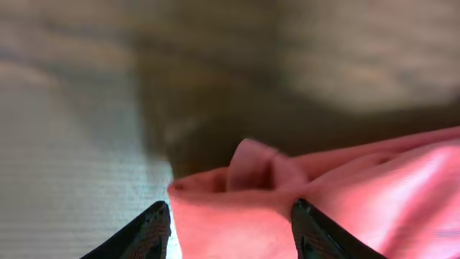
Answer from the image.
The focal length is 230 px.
Q1. Sideways adjustment for the red cloth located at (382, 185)? Roughly is fine.
A1. right: 75 mm

Q2. From where this photo was taken, how far away is the red cloth? Roughly is fine.
A2. approx. 114 mm

